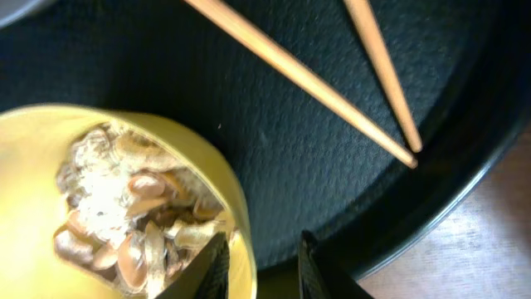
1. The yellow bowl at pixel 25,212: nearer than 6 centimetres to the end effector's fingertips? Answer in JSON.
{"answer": false}
